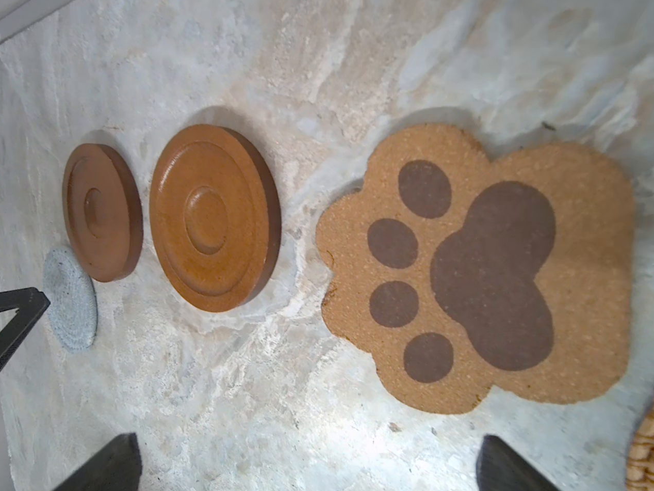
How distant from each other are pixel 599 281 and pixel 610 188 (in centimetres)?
3.0

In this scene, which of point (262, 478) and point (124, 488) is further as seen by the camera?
point (262, 478)

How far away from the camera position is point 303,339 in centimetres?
20.0

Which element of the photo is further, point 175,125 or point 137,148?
point 137,148

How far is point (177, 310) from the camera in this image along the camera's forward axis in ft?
0.842

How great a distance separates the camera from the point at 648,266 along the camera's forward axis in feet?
0.415

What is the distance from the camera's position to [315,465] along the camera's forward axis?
0.206m

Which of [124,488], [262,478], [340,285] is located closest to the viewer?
[124,488]

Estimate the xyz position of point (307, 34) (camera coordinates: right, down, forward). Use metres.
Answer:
(-0.011, -0.097, 0.176)

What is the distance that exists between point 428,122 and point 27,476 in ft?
2.454

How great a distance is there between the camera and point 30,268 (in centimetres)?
39.4

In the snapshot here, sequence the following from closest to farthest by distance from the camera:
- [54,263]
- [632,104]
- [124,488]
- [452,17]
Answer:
[124,488]
[632,104]
[452,17]
[54,263]

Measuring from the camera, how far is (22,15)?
0.343 meters

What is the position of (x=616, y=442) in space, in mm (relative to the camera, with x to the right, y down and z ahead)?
(106, 68, 136)

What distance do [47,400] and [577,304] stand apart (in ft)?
1.858

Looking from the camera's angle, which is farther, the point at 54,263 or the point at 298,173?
the point at 54,263

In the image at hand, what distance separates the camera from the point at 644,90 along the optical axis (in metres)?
0.121

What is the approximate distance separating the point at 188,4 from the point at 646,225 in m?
0.249

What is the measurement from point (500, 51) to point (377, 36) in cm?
5.1

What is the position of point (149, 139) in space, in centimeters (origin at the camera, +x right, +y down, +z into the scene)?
(-13.3, -7.3, 24.9)

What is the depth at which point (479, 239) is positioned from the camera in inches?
5.65

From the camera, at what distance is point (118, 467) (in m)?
0.077

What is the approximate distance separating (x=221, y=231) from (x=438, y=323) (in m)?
0.136
